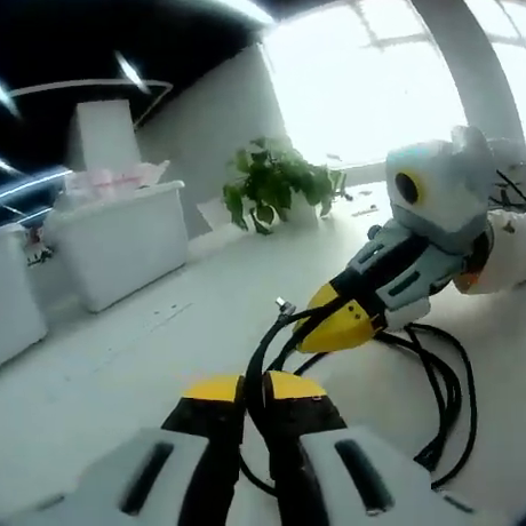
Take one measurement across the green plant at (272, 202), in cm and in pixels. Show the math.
Physical size ≈ 29.3 cm
Edges: (256, 231), (300, 153)
Size in pixels = √((300 − 256)² + (231 − 153)²) = 90 px
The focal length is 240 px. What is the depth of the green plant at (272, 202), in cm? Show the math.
Distance from the camera = focal length × physical size / size in pixels = 240 × 29.3 / 90 = 78.1 cm
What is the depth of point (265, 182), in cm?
73.7
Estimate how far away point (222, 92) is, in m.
2.384
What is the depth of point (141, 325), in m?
0.366
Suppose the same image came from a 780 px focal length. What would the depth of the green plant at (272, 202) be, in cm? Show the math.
Distance from the camera = focal length × physical size / size in pixels = 780 × 29.3 / 90 = 253.9 cm
